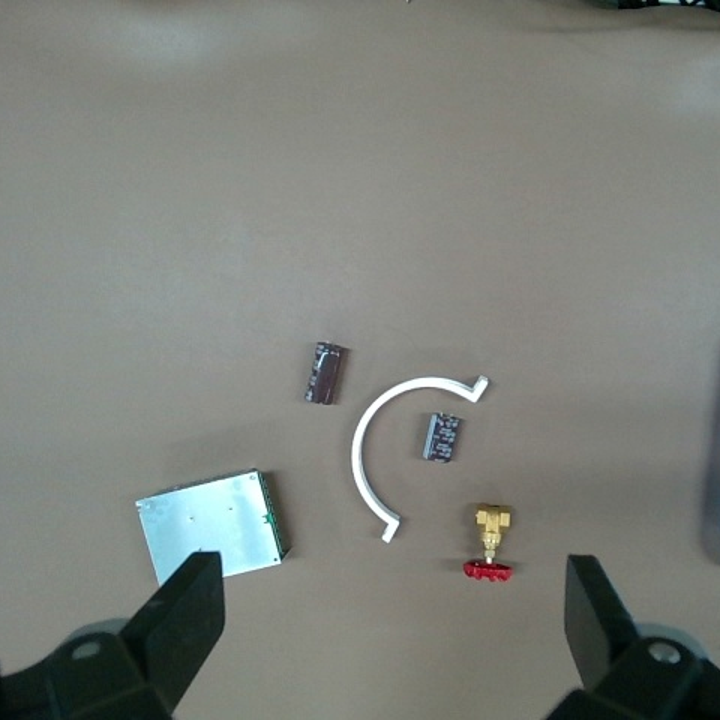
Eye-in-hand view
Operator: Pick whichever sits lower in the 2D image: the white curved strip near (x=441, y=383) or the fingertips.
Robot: In the 2D image, the fingertips appear lower than the white curved strip near (x=441, y=383).
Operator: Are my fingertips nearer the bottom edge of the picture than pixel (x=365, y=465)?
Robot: Yes.
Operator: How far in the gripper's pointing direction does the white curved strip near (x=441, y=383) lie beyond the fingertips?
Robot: 43.4 cm along the approach axis.
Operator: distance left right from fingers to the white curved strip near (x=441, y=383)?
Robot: It's 2.1 cm right.
